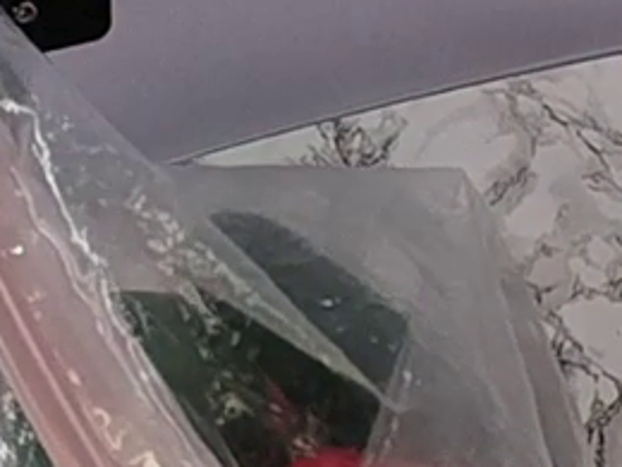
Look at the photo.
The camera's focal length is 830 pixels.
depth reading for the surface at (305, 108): 679 mm
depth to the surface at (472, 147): 546 mm
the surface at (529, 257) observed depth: 451 mm
